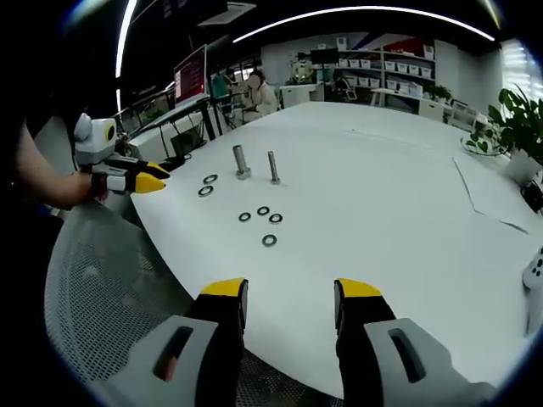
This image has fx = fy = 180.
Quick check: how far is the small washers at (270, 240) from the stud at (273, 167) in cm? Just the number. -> 13.8
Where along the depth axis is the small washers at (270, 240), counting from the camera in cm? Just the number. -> 22.5
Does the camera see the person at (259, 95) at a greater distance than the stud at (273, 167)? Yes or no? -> Yes.
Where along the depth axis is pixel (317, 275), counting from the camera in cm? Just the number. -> 17.6
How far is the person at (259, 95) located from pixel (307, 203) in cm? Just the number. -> 232.9
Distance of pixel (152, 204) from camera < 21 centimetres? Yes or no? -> No.
